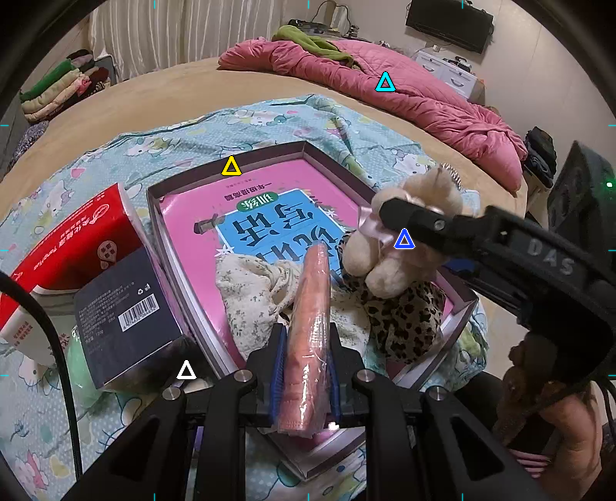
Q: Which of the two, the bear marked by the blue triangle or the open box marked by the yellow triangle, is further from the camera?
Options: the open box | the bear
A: the open box
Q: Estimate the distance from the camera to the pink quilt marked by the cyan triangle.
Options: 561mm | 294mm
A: 561mm
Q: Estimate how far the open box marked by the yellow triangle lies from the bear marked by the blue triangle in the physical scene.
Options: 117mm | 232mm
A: 232mm
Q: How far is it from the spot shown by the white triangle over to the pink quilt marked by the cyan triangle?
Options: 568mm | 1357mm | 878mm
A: 878mm
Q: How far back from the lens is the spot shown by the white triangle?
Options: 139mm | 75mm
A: 139mm
